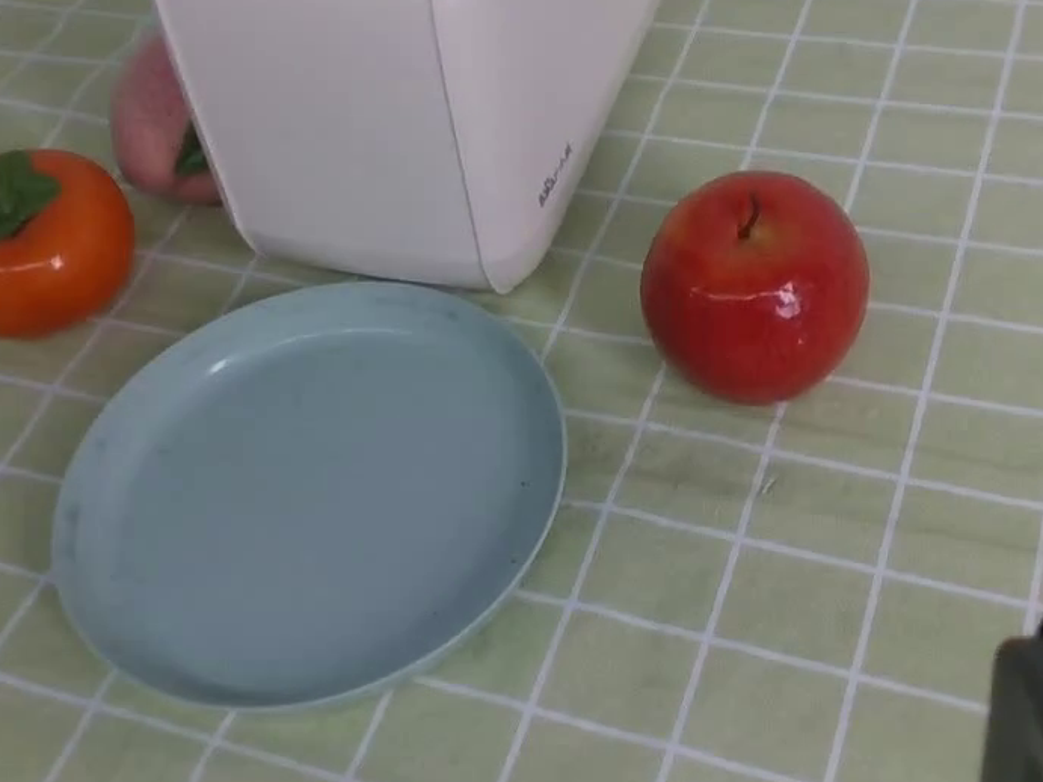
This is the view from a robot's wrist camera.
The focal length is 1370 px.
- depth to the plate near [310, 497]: 50.6 cm
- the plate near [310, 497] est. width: 18.9 cm
